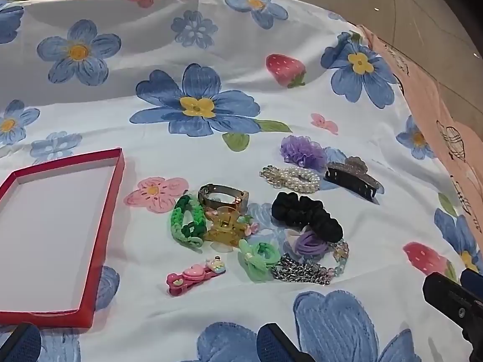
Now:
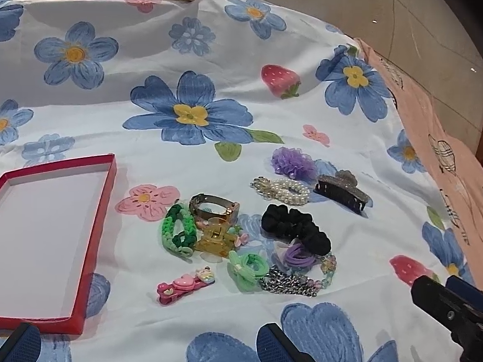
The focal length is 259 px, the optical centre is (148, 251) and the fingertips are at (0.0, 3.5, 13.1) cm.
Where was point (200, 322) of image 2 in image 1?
[210, 312]
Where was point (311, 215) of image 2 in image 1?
[321, 202]
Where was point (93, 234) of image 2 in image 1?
[101, 227]
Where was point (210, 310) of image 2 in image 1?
[221, 300]
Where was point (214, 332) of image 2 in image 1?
[225, 322]
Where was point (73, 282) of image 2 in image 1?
[82, 275]
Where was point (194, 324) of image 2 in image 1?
[205, 315]
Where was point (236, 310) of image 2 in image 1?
[247, 300]
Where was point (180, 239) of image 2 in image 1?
[189, 229]
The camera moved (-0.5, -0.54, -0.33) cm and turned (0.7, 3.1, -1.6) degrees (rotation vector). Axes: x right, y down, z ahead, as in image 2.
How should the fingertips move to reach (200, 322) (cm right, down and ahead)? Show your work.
Same point in image 1: (210, 312)
Lens distortion: small
Corrected for the turn = (210, 312) rotated by (-0.7, -3.1, 1.6) degrees = (194, 316)
Shift in x = 194 - 200 = -6 px, too small to triangulate
Depth ~ 19.3 cm
Right of the camera ~ 4.0 cm
Down from the camera ~ 5.5 cm
From the fingertips = (right, down, depth) - fingertips = (4.0, 5.5, 19.3) - (0.0, 3.5, 13.1) = (4.0, 2.0, 6.2) cm
Between the fingers? no
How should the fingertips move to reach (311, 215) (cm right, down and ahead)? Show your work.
Same point in image 1: (321, 202)
Lens distortion: too large to triangulate
Depth ~ 26.8 cm
Right of the camera ~ 19.7 cm
Down from the camera ~ -4.4 cm
From the fingertips = (right, down, depth) - fingertips = (19.7, -4.4, 26.8) - (0.0, 3.5, 13.1) = (19.7, -7.9, 13.7) cm
Between the fingers? no
